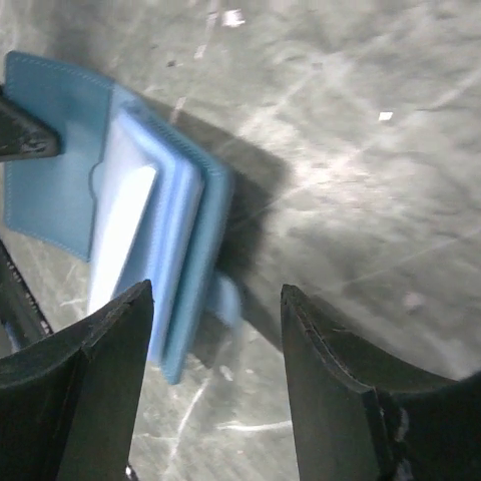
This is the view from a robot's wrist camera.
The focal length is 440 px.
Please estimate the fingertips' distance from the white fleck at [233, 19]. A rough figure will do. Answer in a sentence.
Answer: The white fleck at [233, 19] is 10 centimeters away.
